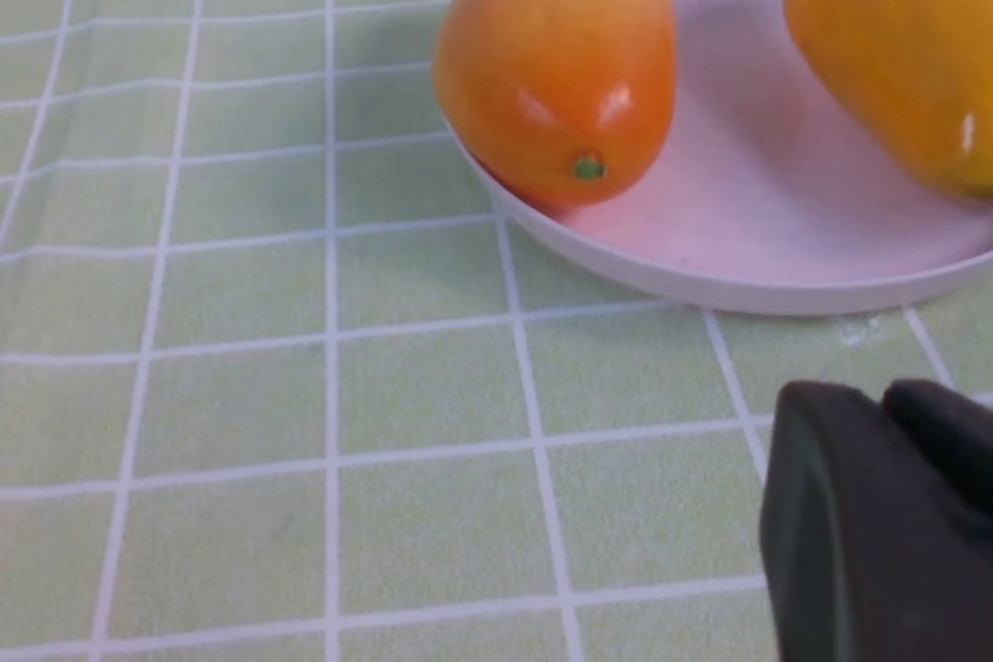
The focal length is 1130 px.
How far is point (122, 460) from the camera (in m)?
0.269
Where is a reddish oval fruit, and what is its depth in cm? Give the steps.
Location: (557, 45)
Edge pixels: (451, 8), (672, 105)
Apparent span = sqrt((672 - 451)**2 + (105 - 8)**2) = 241 px
Actual span ~ 6.6 cm
Distance = focal length * actual span / apparent span = 1130 * 6.6 / 241 = 30.9 cm
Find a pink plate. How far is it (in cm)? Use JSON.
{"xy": [735, 212], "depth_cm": 31.2}
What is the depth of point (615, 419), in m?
0.267
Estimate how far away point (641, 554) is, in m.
0.240
